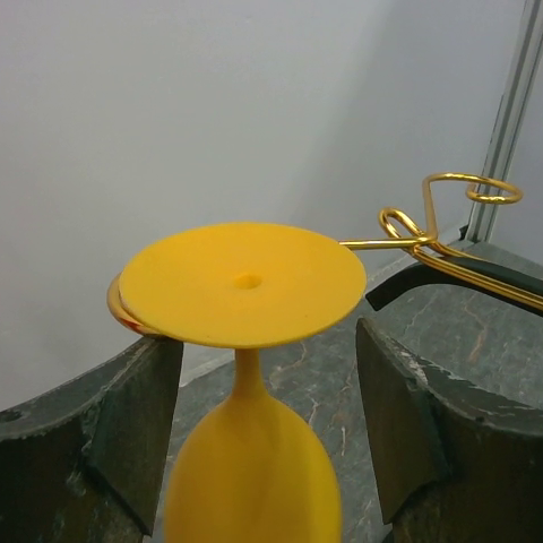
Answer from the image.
The off-center distance of the stem seen at 249,385 from the gripper centerline is 0.006 m to the left.
From the viewpoint of this photo, the stem seen at 249,385 is 0.141 m away.
